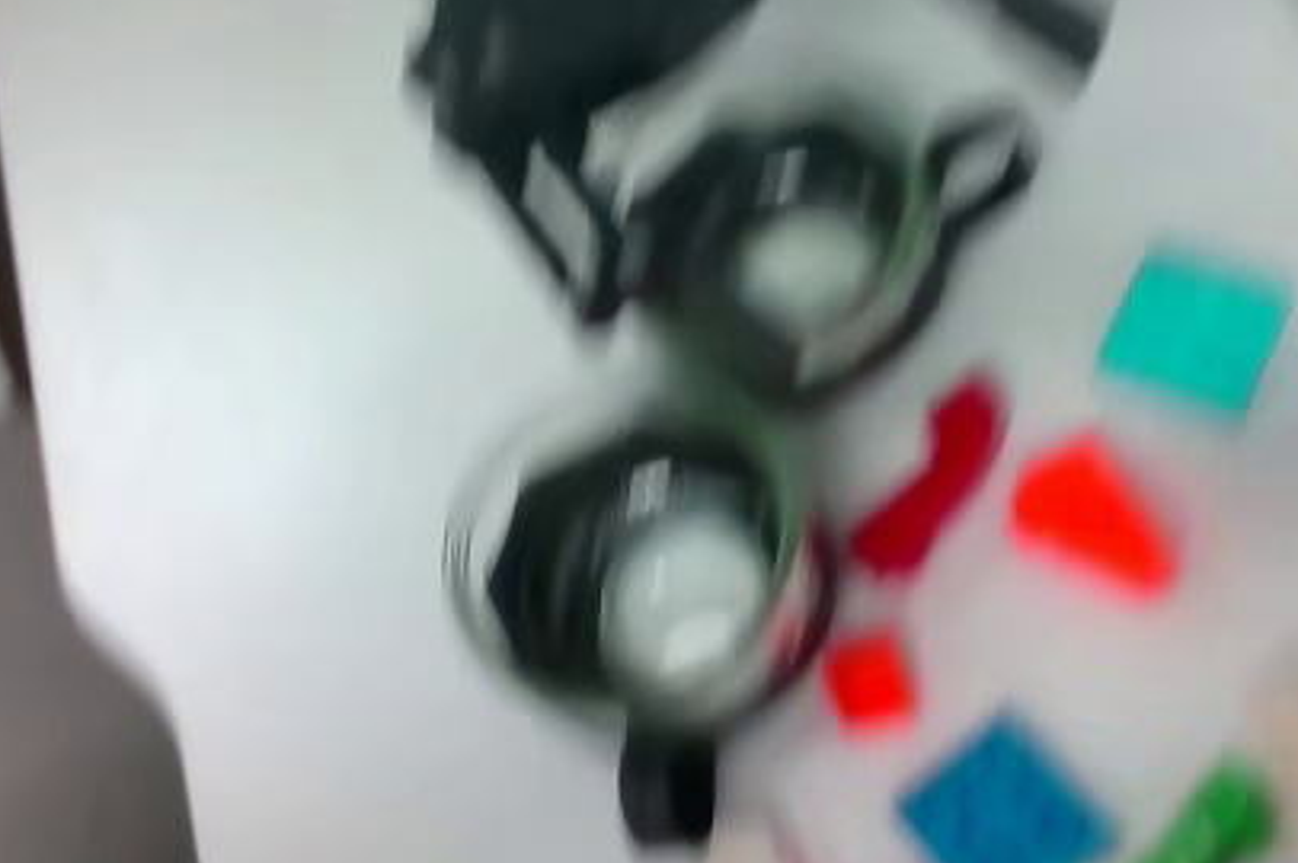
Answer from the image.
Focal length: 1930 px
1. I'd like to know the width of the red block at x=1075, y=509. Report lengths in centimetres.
about 2.1 cm
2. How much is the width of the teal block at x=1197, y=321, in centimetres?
about 3.3 cm
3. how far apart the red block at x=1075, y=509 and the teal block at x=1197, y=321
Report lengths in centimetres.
about 5.1 cm
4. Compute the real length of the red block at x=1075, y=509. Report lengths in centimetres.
about 3.4 cm
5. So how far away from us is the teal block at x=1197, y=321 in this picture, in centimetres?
about 41.9 cm
